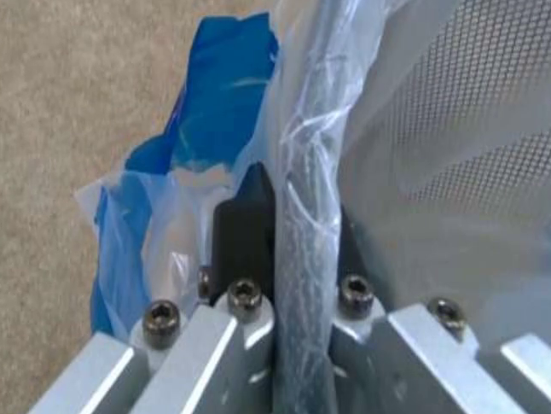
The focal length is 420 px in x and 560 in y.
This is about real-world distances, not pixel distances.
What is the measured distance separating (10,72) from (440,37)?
417 mm

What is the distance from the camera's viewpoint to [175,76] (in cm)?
47.9

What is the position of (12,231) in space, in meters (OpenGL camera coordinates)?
(-0.250, -0.018, -0.370)

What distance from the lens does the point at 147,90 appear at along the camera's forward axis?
46.1 cm

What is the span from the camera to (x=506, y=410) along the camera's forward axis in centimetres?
7.1

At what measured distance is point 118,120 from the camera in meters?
0.440

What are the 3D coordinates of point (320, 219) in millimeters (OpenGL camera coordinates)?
(11, -2, -103)

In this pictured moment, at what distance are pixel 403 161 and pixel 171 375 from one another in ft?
0.594

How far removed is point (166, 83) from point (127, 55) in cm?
5.1

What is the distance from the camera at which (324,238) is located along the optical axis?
0.338 feet

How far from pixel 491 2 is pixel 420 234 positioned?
0.096m

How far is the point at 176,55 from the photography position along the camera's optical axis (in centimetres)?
48.8

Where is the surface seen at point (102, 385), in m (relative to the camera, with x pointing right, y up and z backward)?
(-0.032, -0.025, -0.073)

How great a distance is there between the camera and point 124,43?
466 millimetres

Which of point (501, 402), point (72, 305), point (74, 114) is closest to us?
point (501, 402)

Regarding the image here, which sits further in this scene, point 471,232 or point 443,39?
point 471,232

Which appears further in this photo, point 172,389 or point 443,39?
point 443,39

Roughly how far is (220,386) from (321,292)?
0.031m

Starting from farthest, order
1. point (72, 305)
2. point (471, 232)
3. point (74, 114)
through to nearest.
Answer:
point (74, 114)
point (72, 305)
point (471, 232)

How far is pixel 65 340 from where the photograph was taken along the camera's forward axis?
0.364m

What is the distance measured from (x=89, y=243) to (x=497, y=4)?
36.0cm

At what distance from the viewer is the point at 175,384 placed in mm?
74

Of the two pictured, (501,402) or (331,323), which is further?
(331,323)
